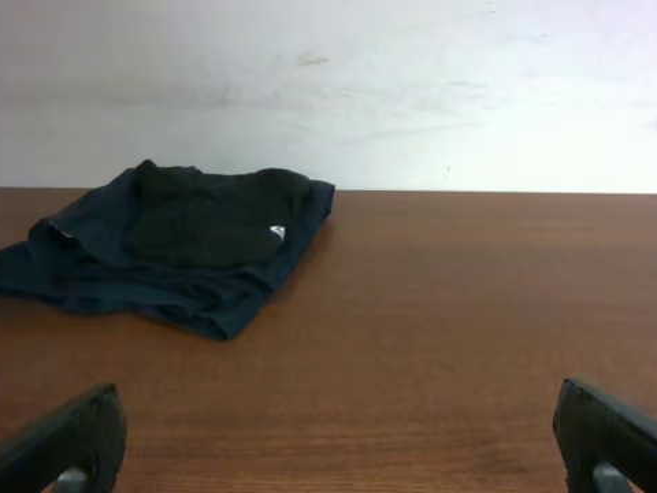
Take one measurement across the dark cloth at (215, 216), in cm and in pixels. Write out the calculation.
True span ≈ 14.7 cm
Edge pixels: (142, 212), (289, 222)
Span in the image = √((289 − 142)² + (222 − 212)²) = 147 px
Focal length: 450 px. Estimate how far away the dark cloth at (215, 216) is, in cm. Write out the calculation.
Distance = focal length × true span ÷ span in the image = 450 × 14.7 ÷ 147 = 45.0 cm
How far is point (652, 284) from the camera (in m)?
0.43
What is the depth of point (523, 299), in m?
0.41
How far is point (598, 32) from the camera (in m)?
0.52
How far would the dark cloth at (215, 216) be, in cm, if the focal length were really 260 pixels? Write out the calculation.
Distance = focal length × true span ÷ span in the image = 260 × 14.7 ÷ 147 = 26.0 cm
